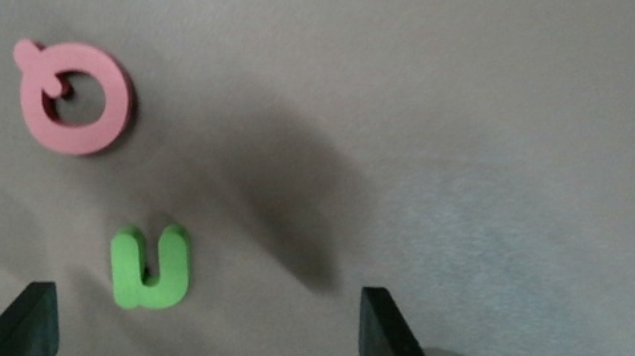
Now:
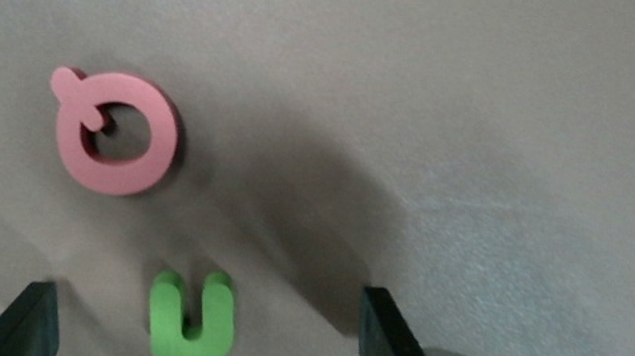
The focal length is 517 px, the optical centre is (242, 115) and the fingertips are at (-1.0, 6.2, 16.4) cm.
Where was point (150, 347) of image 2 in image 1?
[113, 293]
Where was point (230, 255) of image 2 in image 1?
[184, 209]
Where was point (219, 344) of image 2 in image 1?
[176, 289]
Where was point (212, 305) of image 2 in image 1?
[168, 254]
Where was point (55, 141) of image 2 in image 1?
[20, 108]
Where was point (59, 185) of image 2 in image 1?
[25, 148]
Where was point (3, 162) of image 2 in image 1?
out of view
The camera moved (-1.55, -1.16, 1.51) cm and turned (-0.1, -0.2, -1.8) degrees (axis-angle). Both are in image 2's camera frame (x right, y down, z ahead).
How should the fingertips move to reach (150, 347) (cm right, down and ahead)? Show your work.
Match in image 1: (113, 293)
Lens distortion: small
Without the rotation = (113, 293) rotated by (0.1, 0.2, 1.8) degrees = (109, 288)
Parallax in y = 288 − 347 = -59 px
Pixels from centre = 288 − 115 = 173 px
Depth = (focal length × move down − pixels from centre × move ahead) ÷ parallax = (517 × (-1.16) − 173 × 1.51) ÷ (-59) = (-599.72 − 261.23) ÷ (-59) = -860.95 ÷ (-59) = 14.6 cm
Right of the camera = (x − centre x) × depth ÷ focal length = (150 − 242) × 14.6 ÷ 517 = -2.6 cm
Down from the camera = (y − centre y) × depth ÷ focal length = (347 − 115) × 14.6 ÷ 517 = 6.6 cm
From the fingertips = (right, down, depth) − fingertips = (-2.6, 6.6, 14.6) − (-1.0, 6.2, 16.4) = (-1.6, 0.4, -1.8) cm
Would closing now pinch that exact spot? yes
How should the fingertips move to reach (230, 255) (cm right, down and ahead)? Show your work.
Match in image 1: (184, 209)
Lens distortion: small
Without the rotation = (184, 209) rotated by (0.1, 0.2, 1.8) degrees = (183, 206)
Parallax in y = 206 − 255 = -49 px
Pixels from centre = 206 − 115 = 91 px
Depth = (focal length × move down − pixels from centre × move ahead) ÷ parallax = (517 × (-1.16) − 91 × 1.51) ÷ (-49) = (-599.72 − 137.41) ÷ (-49) = -737.13 ÷ (-49) = 15.0 cm
Right of the camera = (x − centre x) × depth ÷ focal length = (230 − 242) × 15.0 ÷ 517 = -0.3 cm
Down from the camera = (y − centre y) × depth ÷ focal length = (255 − 115) × 15.0 ÷ 517 = 4.1 cm
From the fingertips = (right, down, depth) − fingertips = (-0.3, 4.1, 15.0) − (-1.0, 6.2, 16.4) = (0.7, -2.1, -1.4) cm
Would closing now pinch that exact spot? no
